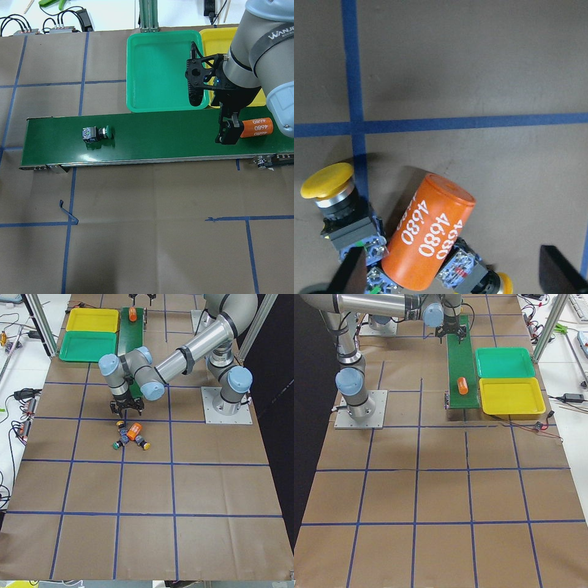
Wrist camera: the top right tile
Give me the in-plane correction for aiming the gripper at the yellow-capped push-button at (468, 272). Right: 1.9 centimetres, down: 5.6 centimetres.
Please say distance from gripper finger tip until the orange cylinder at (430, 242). Approx. 4.9 centimetres.
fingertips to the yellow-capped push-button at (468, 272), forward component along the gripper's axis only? Approx. 7.4 centimetres.
